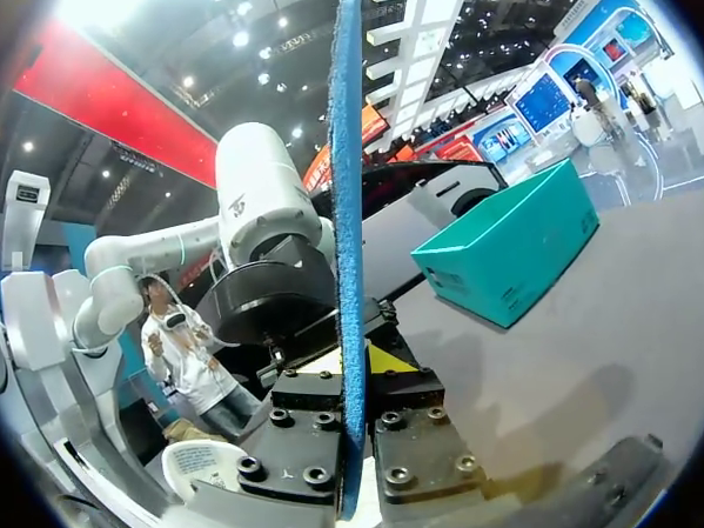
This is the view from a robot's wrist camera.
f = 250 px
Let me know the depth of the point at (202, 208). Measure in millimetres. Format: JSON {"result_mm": 5437}
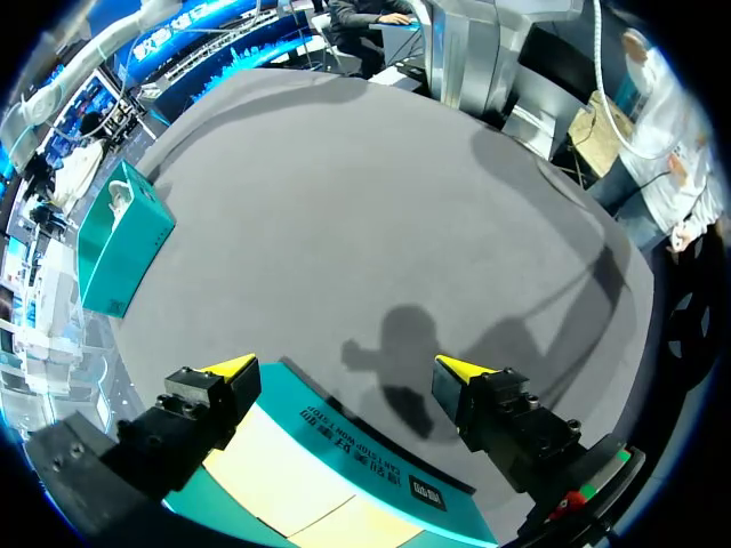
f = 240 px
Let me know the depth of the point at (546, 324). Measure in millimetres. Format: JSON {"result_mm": 283}
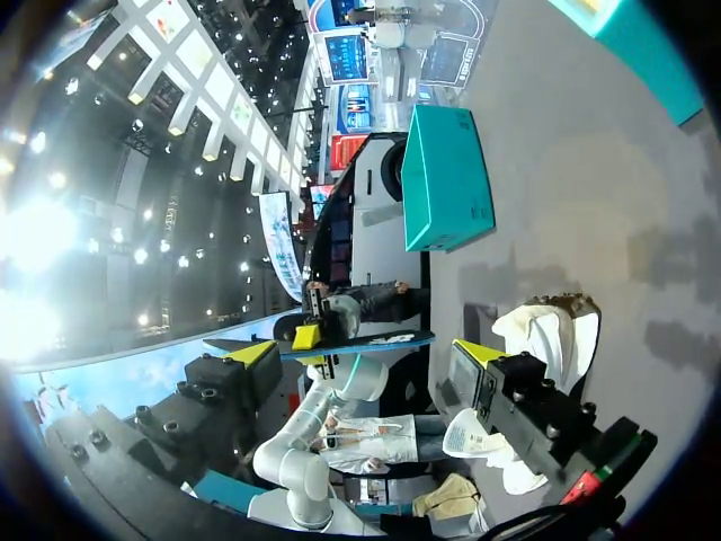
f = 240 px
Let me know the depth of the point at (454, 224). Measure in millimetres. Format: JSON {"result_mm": 434}
